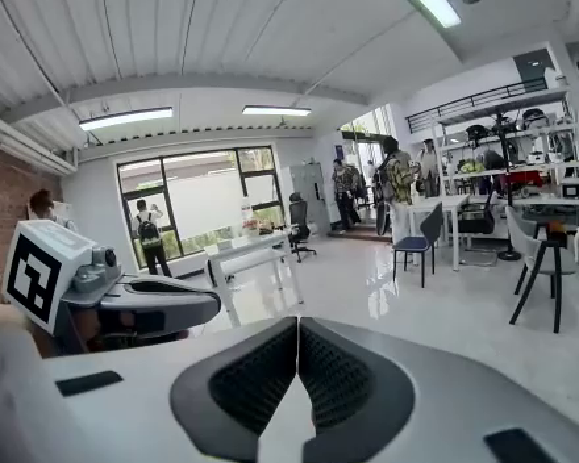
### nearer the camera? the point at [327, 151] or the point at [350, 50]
the point at [350, 50]

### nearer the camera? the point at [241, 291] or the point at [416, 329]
the point at [416, 329]

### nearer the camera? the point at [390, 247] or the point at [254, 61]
the point at [254, 61]

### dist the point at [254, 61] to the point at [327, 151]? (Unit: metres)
3.43 m

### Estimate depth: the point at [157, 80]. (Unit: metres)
1.72 m

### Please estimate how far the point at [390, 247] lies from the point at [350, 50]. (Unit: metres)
3.04 m

